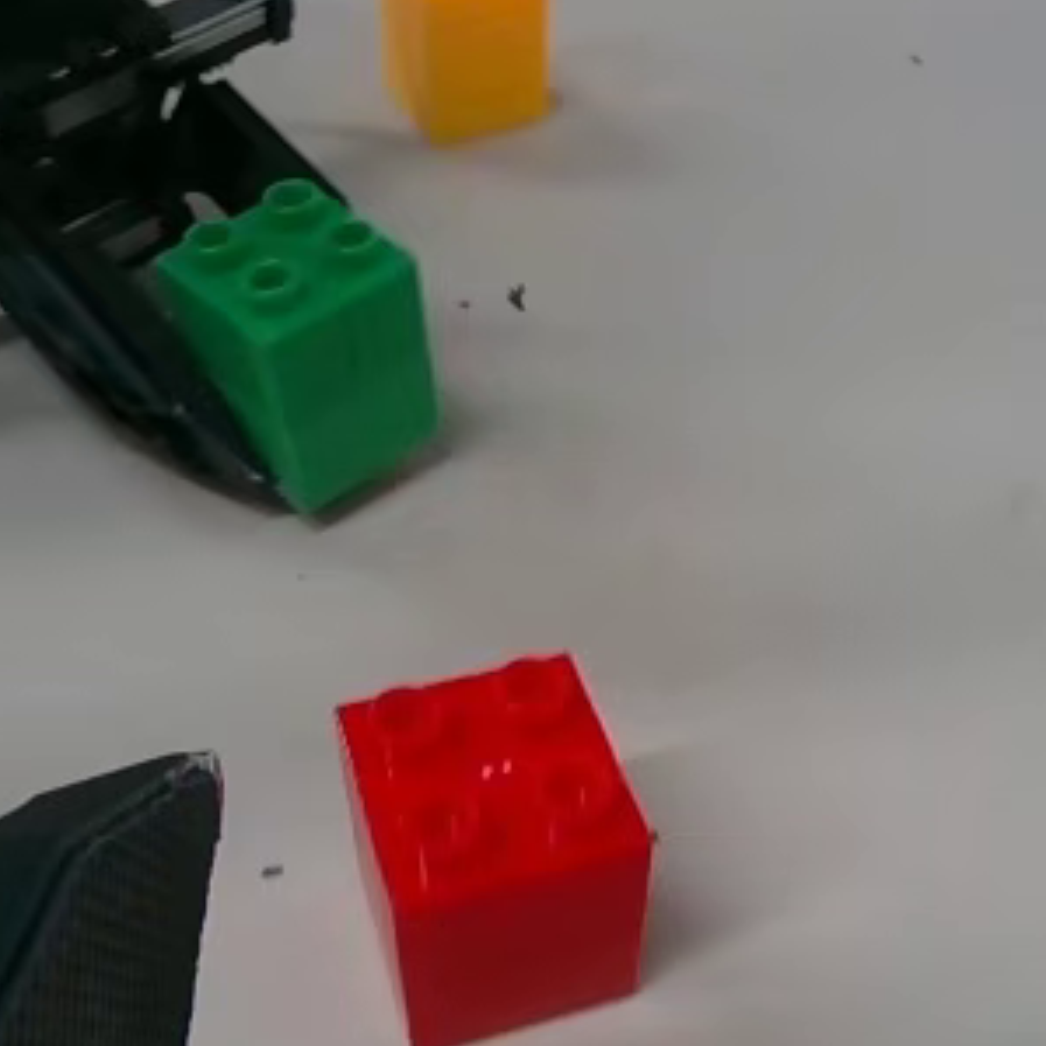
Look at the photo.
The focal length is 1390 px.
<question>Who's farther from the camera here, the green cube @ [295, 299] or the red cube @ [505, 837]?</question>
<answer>The green cube, it's more distant.</answer>
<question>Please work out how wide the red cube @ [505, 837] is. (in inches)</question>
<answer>Close to 1.2 inches.</answer>
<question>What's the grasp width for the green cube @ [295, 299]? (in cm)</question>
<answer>Probably around 3.6 centimeters.</answer>
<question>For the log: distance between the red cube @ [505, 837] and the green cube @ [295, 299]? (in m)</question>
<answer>Best guess: 0.095 meters.</answer>
